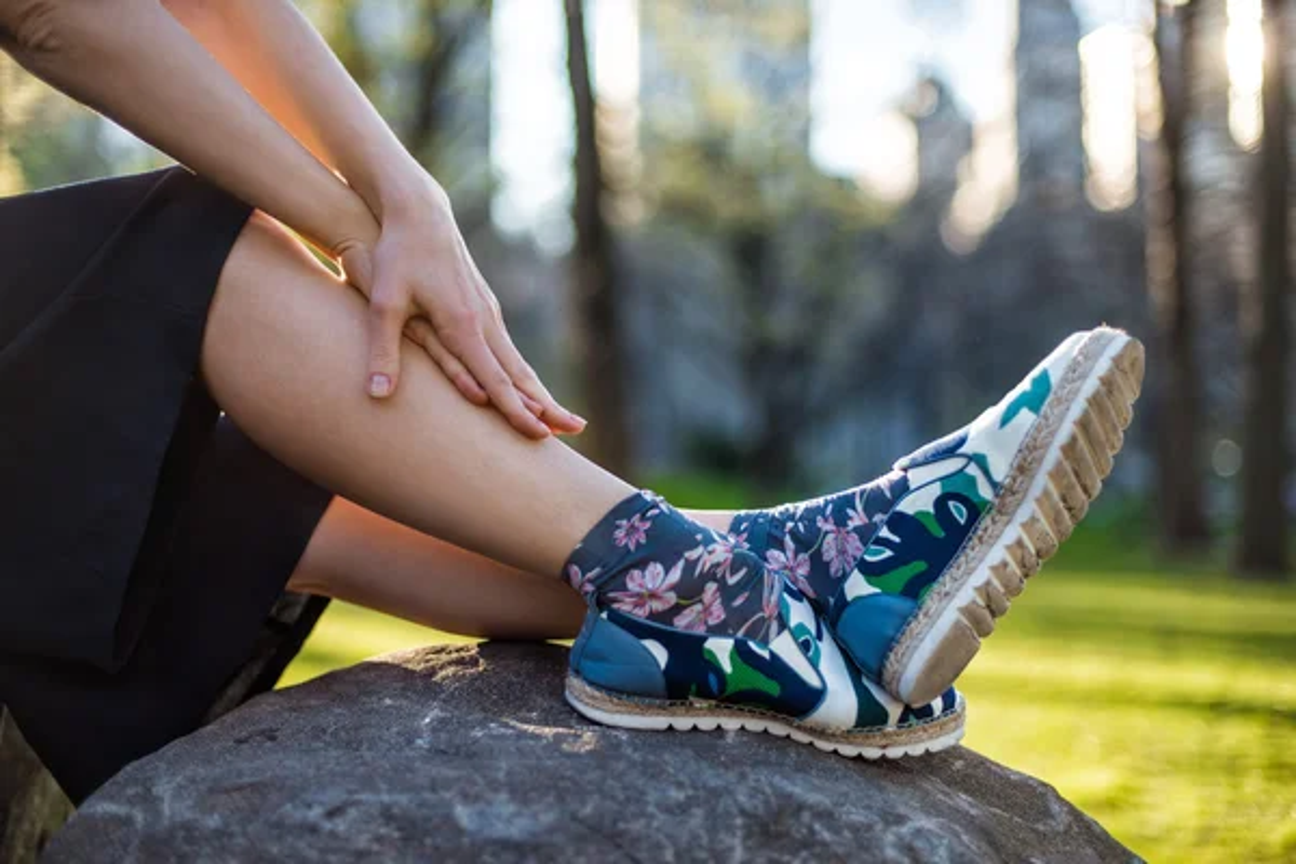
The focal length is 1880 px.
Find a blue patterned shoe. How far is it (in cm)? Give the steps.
Pixel: (748, 683)
Endpoints: (571, 657), (960, 718)
Size in the image = sqrt((960 - 571)^2 + (718 - 657)^2) = 394 px
True size ≈ 24.1 cm
Distance = focal length * true size / size in the image = 1880 * 24.1 / 394 = 115.0 cm
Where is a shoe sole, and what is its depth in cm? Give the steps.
Pixel: (765, 722)
Endpoints: (571, 705), (960, 739)
Size in the image = sqrt((960 - 571)^2 + (739 - 705)^2) = 390 px
True size ≈ 24.2 cm
Distance = focal length * true size / size in the image = 1880 * 24.2 / 390 = 116.7 cm
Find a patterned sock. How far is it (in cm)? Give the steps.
Pixel: (675, 571)
Endpoints: (582, 541), (776, 608)
Size in the image = sqrt((776 - 582)^2 + (608 - 541)^2) = 205 px
True size ≈ 12.6 cm
Distance = focal length * true size / size in the image = 1880 * 12.6 / 205 = 115.6 cm
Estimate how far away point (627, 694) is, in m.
1.151
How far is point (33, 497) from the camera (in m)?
1.122
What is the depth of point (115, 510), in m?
1.114
